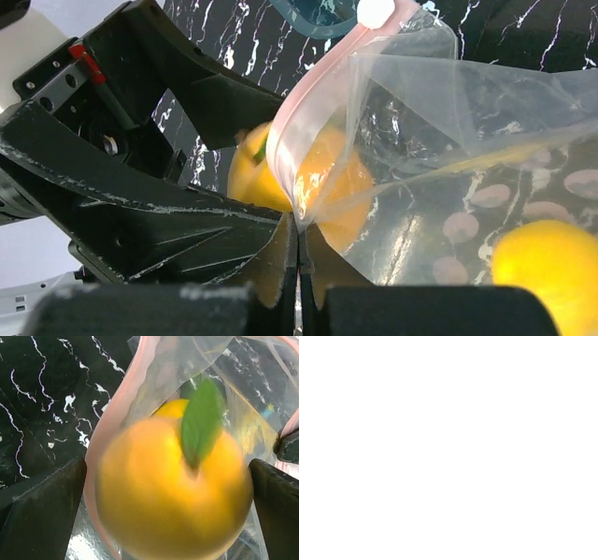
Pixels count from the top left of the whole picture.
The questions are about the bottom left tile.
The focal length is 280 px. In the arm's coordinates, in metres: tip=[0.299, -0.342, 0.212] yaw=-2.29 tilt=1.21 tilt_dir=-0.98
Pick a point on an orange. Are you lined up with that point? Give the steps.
Orange: pixel (171, 496)
Going straight down, the gripper lands at: (167, 466)
Offset right in the image ~ -0.014 m
Offset up in the image ~ -0.016 m
Image right, in the arm's axes = (cos(yaw), sin(yaw)) = (cos(-2.29), sin(-2.29)) = (-0.659, -0.752)
Image up, in the arm's axes = (-sin(yaw), cos(yaw)) = (0.752, -0.659)
Move = offset right * image right + offset up * image up = -0.014 * (-0.659, -0.752) + (-0.016) * (0.752, -0.659) = (-0.003, 0.021) m
Goal = tip + move = (0.299, -0.342) + (-0.003, 0.021) = (0.296, -0.321) m
Distance to move = sqrt((-0.003)**2 + 0.021**2) = 0.021 m
Lined up (within 0.02 m)? 0.021 >= 0.02, so no
